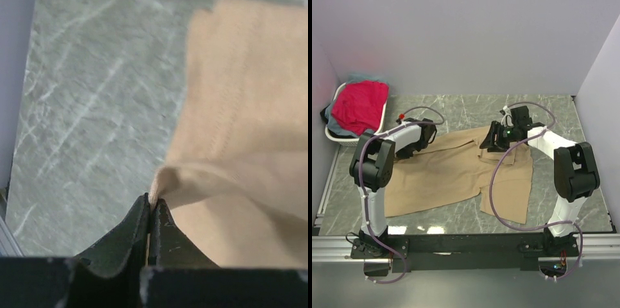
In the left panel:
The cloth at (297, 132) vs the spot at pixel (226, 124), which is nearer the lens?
The cloth at (297, 132) is nearer the lens.
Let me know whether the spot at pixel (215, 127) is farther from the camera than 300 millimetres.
No.
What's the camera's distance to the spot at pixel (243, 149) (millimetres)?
Roughly 159 millimetres from the viewpoint.
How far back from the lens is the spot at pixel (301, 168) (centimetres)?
I'd say 13.6 centimetres.
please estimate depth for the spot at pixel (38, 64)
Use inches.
12.2 inches or so.
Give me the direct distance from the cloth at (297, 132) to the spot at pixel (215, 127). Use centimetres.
Close to 4.4 centimetres.
